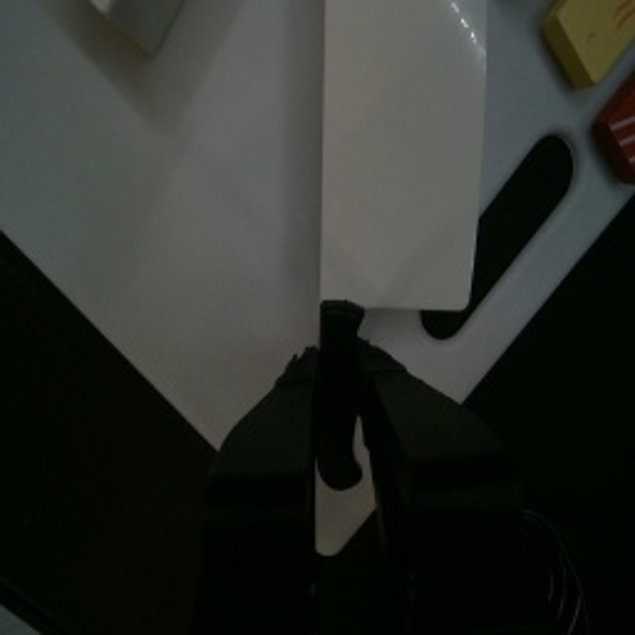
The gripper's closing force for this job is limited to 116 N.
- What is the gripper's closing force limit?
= The closing force limit is 116 N.
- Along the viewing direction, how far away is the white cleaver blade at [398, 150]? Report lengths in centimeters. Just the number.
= 13
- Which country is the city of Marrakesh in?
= Marrakesh is in Morocco.
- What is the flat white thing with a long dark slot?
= It looks like a cutting board with a handle slot.
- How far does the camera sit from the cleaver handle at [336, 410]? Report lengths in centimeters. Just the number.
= 13
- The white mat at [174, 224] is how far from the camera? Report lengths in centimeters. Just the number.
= 16
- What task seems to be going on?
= Gripping a knife by its handle
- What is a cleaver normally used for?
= Chopping food
